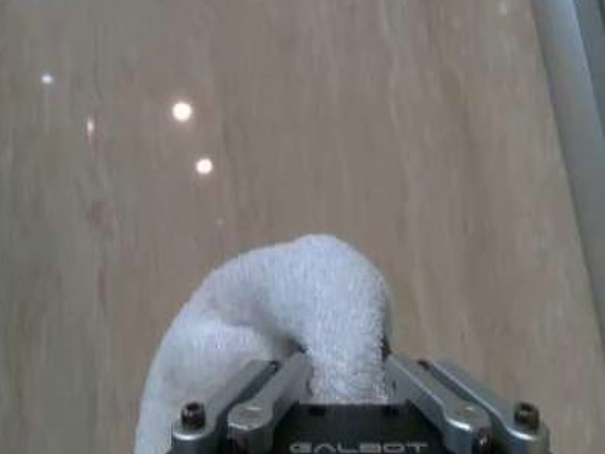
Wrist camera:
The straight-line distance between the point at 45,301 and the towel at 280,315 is 214 mm.
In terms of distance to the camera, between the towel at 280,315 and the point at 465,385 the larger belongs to the towel at 280,315.
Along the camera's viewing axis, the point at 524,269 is 373 mm out.
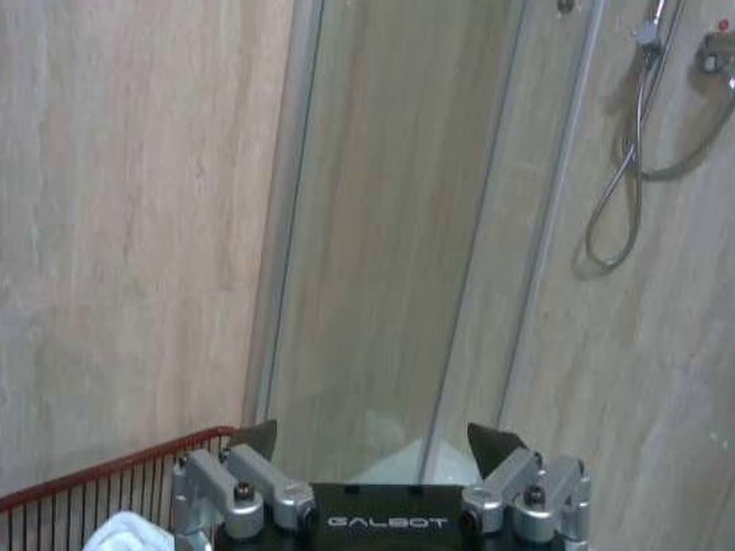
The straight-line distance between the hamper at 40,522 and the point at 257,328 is 391 mm.
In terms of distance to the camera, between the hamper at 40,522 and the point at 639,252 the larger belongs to the point at 639,252.
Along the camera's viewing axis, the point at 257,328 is 821 mm out.
